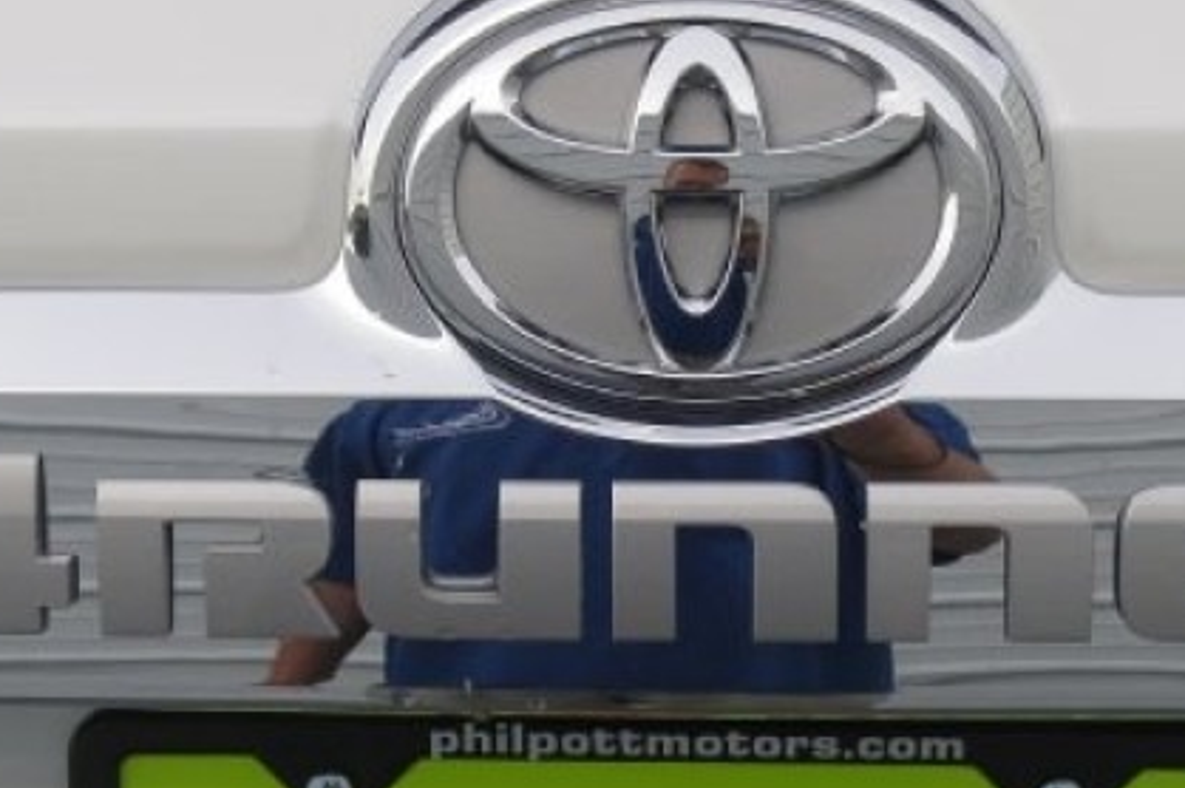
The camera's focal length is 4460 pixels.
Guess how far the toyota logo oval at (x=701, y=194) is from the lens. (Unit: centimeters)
111.1 cm.

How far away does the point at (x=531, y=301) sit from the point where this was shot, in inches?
43.8 in.

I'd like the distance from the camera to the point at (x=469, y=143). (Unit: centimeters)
112.1 cm.

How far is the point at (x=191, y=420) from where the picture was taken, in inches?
43.8 in.

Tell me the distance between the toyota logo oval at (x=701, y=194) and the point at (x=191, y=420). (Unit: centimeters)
13.9 cm.

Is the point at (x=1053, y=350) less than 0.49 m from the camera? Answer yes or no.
No.

